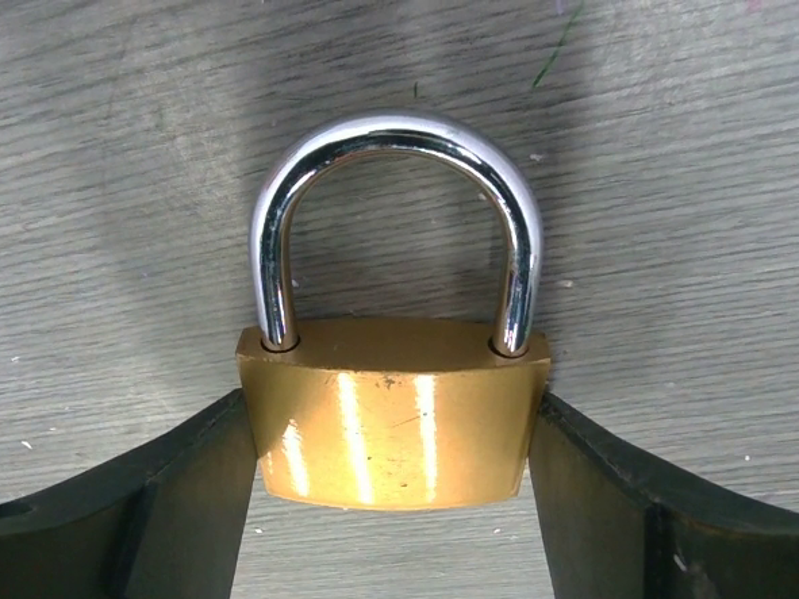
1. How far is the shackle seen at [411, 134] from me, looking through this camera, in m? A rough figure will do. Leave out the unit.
0.10
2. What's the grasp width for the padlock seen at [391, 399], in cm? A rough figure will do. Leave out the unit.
6
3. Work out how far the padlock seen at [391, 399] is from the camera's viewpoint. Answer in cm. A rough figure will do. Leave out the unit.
12
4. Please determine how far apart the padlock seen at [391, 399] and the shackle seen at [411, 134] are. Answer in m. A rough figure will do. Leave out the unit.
0.05
